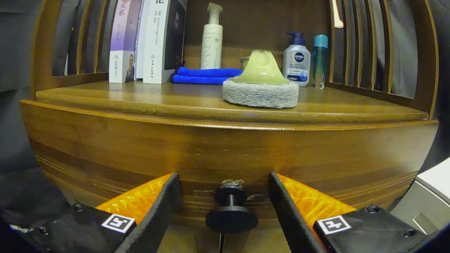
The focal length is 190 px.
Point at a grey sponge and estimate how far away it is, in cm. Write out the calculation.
Location: (276, 96)
Edges: (222, 92), (297, 95)
Size in pixels = sqrt((297 - 222)**2 + (95 - 92)**2) = 75 px
Real size ~ 7.0 cm
Depth = focal length * real size / size in pixels = 190 * 7.0 / 75 = 17.7 cm
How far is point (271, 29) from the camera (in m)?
0.473
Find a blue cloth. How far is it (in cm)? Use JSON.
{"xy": [219, 71], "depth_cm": 34.2}
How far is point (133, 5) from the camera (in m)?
0.276
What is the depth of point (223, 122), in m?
0.144
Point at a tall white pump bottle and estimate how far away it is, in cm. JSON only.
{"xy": [214, 29], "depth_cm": 37.4}
